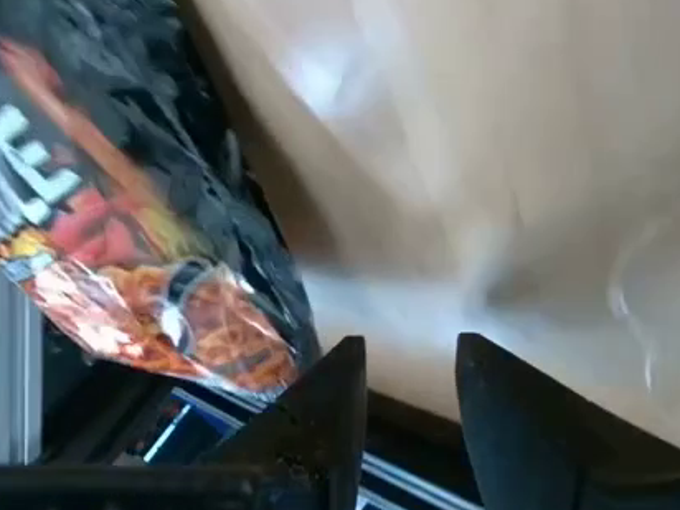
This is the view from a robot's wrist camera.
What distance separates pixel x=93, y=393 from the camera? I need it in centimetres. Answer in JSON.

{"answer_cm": 23.3}

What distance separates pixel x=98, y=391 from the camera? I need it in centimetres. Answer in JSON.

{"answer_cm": 23.4}

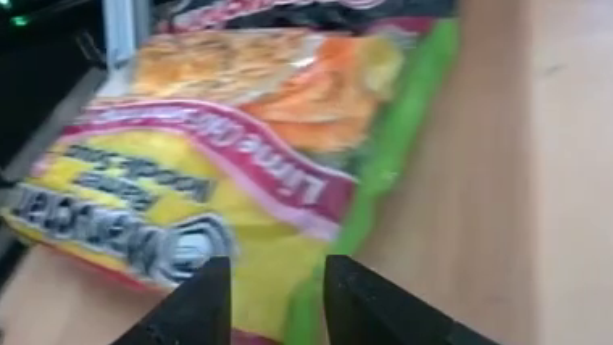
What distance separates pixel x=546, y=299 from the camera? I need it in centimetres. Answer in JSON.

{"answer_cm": 11.6}

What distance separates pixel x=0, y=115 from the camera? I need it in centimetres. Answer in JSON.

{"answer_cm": 197.2}

